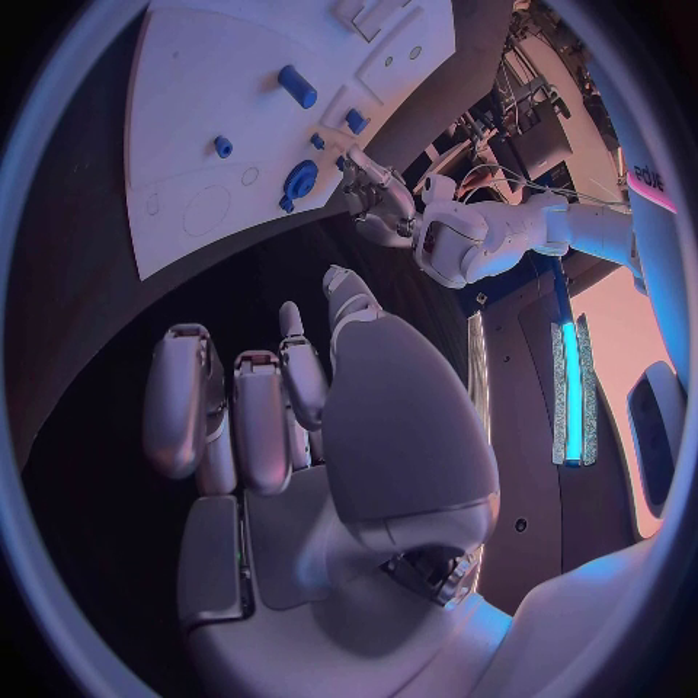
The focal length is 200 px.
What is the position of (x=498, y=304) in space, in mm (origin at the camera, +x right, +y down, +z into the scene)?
(2249, -518, 2308)

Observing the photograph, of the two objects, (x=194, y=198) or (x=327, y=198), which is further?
(x=327, y=198)

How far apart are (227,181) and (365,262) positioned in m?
1.038

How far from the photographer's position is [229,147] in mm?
111

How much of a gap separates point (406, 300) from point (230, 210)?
1.320 meters

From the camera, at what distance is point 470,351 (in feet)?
7.187

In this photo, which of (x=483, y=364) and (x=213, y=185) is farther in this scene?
(x=483, y=364)

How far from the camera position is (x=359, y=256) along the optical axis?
1.108 meters

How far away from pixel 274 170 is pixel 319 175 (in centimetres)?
11.5

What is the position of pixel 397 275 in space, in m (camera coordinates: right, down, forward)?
(0.402, -0.437, 1.385)

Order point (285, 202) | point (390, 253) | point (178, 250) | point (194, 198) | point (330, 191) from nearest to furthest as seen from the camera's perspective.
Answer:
point (194, 198), point (178, 250), point (285, 202), point (330, 191), point (390, 253)

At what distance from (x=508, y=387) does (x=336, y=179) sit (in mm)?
1975

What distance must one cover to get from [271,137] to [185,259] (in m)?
0.173

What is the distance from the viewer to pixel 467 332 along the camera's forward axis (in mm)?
2461

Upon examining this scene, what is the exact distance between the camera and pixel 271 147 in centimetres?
17.1

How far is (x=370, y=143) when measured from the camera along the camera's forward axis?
0.309m

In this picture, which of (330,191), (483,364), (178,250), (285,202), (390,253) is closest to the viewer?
(178,250)

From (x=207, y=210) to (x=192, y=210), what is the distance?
0.021m

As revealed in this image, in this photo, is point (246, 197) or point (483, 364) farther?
point (483, 364)

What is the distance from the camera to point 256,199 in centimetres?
23.2

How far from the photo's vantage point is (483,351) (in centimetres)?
200.5

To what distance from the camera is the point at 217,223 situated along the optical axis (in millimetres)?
203

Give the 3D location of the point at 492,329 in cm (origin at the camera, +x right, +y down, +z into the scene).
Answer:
(192.4, -20.4, 210.7)
